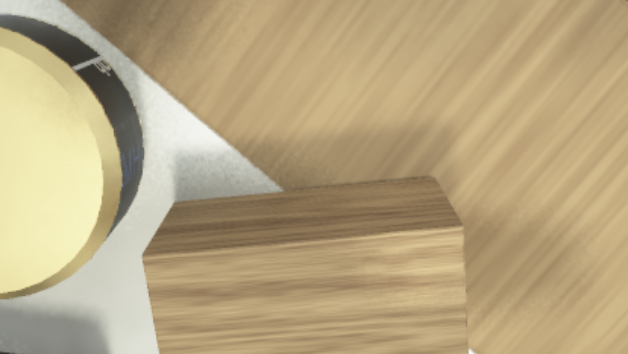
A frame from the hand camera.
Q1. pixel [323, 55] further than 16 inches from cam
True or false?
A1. False.

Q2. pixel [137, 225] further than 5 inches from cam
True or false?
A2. True.

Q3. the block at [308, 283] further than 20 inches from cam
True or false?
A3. False.

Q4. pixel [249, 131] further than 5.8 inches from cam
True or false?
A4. True.

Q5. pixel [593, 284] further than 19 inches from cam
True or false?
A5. False.

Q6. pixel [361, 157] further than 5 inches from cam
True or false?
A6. True.

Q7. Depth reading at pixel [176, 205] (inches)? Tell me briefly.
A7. 8.7 inches from the camera.

